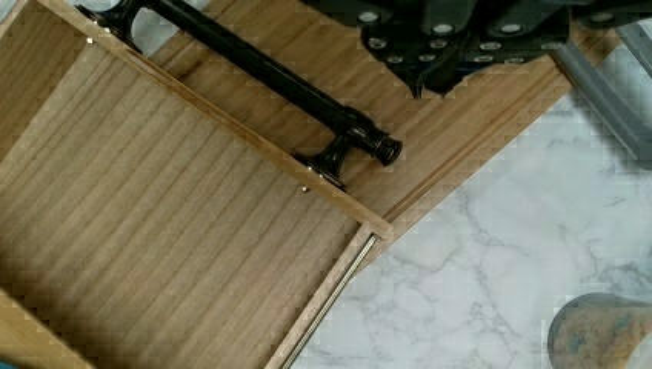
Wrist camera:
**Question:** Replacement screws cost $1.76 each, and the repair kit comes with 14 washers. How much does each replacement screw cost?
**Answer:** $1.76 each

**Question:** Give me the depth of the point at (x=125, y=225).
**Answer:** 45 centimeters.

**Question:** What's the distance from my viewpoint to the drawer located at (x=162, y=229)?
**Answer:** 45 centimeters.

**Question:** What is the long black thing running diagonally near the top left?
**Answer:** A black handle

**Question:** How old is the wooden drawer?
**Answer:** The photo can't show how old the drawer is.

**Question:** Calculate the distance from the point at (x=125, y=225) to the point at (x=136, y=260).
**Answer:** 4 centimeters.

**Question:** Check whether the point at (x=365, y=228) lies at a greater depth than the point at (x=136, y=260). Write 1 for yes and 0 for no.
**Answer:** 0

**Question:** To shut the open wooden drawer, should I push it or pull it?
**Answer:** Push

